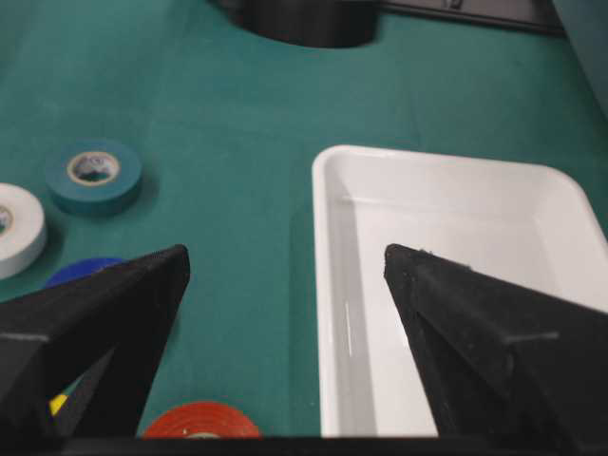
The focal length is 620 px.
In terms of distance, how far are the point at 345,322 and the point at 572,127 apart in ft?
1.173

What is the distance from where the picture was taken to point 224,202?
18.85 inches

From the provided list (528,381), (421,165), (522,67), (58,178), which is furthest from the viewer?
(522,67)

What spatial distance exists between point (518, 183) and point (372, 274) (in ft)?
0.497

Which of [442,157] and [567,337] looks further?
[442,157]

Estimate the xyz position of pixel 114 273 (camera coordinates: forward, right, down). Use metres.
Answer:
(0.122, -0.037, 0.007)

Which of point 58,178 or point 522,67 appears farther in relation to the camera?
point 522,67

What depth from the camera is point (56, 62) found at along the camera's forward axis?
56.5cm

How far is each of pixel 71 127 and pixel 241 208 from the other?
0.162 metres

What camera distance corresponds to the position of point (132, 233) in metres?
0.446

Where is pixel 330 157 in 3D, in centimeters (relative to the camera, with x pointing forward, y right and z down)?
(47.3, 2.3, -6.1)

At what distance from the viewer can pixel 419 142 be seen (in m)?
0.568

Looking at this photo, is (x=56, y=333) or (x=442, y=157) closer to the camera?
(x=56, y=333)

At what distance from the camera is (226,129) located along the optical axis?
53.8 centimetres

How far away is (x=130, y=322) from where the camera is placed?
0.116 m

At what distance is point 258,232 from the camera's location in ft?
1.524

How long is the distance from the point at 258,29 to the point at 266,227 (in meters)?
0.287

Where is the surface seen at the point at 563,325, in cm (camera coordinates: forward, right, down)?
(9.0, 3.8, 1.3)

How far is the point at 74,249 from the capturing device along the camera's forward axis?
42.8 centimetres

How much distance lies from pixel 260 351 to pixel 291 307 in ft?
0.136

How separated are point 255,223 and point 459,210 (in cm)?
17.1

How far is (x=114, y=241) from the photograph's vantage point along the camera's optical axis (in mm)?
438

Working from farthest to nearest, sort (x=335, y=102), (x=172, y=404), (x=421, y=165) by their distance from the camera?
(x=335, y=102) → (x=421, y=165) → (x=172, y=404)
